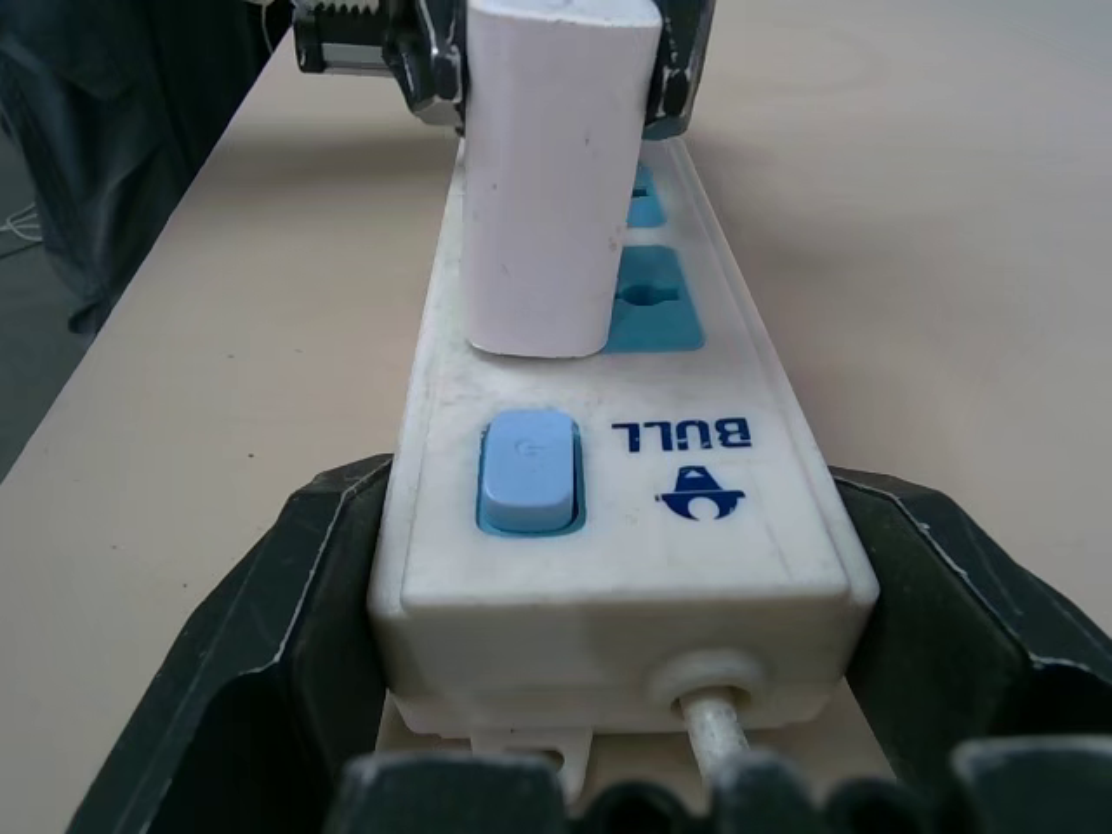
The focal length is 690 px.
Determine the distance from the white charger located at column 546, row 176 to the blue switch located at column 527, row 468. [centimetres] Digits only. 3.5
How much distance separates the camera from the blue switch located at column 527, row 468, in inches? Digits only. 3.2
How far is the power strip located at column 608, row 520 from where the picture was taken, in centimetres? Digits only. 7.9
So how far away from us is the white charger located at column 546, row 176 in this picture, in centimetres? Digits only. 8.3
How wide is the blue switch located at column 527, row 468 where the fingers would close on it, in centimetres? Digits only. 1.2
